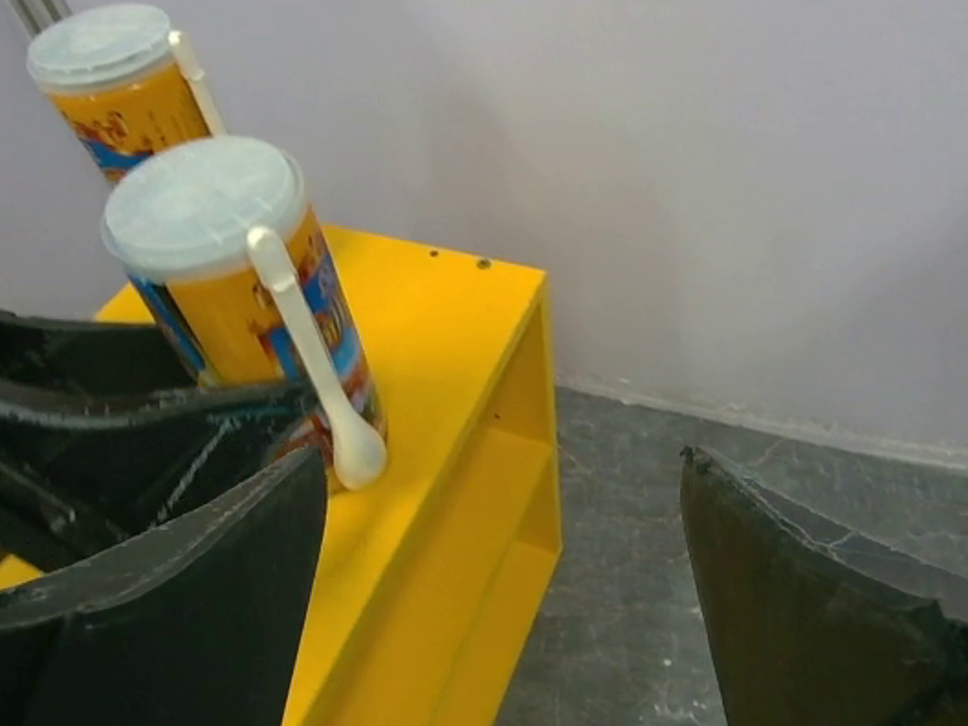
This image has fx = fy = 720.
Question: Reading the objects left to right like words in a sentence, does the white spoon at (360, 451) come after or before the can at (103, 66)?
Options: after | before
Answer: after

Question: After rotating the image 180 degrees, is the white spoon at (360, 451) on the right or left of the white lid at (182, 213)?
Options: right | left
Answer: left

Question: In a NumPy image array indexed as img[row, col] with row 0 at the top, is the row index of the white lid at (182, 213) larger than that of the white spoon at (360, 451)?
Options: no | yes
Answer: no

Question: Annotating this image, I draw a line starting at the gripper and ending at the can at (103, 66). Does it head left or right?
Options: right | left
Answer: left

Question: Would tapping the white lid at (182, 213) from the left move it closer to the middle of the image?
Options: yes | no
Answer: yes

